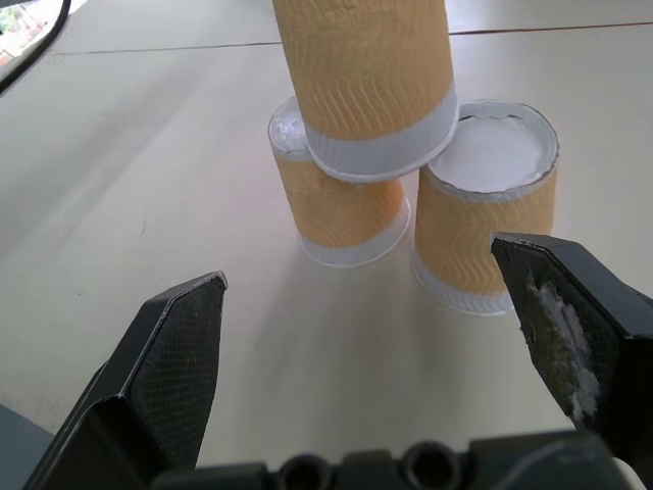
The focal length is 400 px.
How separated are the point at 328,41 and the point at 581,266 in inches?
3.85

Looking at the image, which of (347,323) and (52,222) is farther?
(52,222)

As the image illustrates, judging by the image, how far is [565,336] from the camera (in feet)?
0.23

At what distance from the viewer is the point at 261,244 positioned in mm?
262

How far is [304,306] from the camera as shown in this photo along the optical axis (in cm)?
22.9

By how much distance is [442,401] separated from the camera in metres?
0.18

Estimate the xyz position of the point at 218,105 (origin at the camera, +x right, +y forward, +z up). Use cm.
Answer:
(-9.5, 37.2, 12.9)

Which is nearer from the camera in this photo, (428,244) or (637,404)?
(637,404)

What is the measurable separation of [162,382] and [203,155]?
0.29 m

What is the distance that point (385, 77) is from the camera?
13.2cm

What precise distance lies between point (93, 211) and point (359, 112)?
0.26 metres

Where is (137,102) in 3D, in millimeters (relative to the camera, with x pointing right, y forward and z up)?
(-187, 404, 144)

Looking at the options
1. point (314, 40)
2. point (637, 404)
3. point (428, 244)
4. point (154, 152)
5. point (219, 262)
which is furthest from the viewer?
point (154, 152)

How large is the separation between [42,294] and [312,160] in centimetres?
22.0

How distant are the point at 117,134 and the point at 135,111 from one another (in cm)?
3.4

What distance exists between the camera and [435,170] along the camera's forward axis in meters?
0.16

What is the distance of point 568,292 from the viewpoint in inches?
2.76

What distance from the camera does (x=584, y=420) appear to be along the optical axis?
0.07 metres

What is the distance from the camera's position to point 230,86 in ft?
1.27

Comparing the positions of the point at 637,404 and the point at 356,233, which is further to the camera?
the point at 356,233

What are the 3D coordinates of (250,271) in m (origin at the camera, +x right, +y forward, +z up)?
(-0.044, 0.251, -0.016)

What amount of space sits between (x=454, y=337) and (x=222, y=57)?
0.38 meters

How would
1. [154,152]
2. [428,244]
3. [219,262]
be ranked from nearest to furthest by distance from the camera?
[428,244] < [219,262] < [154,152]
